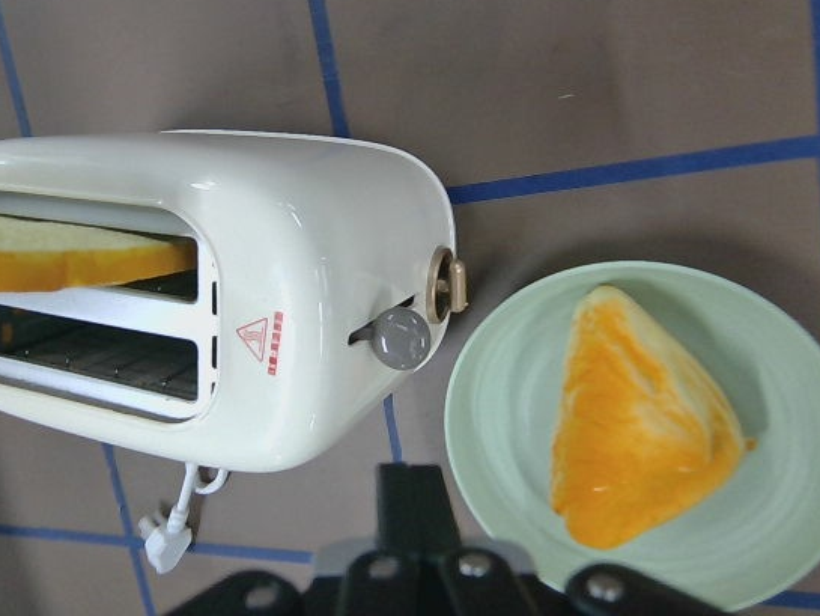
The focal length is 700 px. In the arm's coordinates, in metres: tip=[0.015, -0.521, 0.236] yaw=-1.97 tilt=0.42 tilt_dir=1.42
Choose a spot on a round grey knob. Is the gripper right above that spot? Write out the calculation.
Round grey knob: at (399, 333)
Where the gripper would land: (552, 289)
Offset right in the image: about -0.039 m
Offset up in the image: about 0.008 m (measured in the arm's xy plane; from this camera angle, the point appears below the landing spot)
Image right, in the arm's axes = (cos(yaw), sin(yaw)) = (cos(-1.97), sin(-1.97)) = (-0.389, -0.921)
Image up, in the arm's axes = (-sin(yaw), cos(yaw)) = (0.921, -0.389)
Move = offset right * image right + offset up * image up = -0.039 * (-0.389, -0.921) + 0.008 * (0.921, -0.389) = (0.023, 0.033) m
Target = tip + move = (0.015, -0.521) + (0.023, 0.033) = (0.038, -0.488) m
Distance to move = sqrt(0.023^2 + 0.033^2) = 0.040 m
Lined up (within 0.02 m)? 0.040 >= 0.02, so no
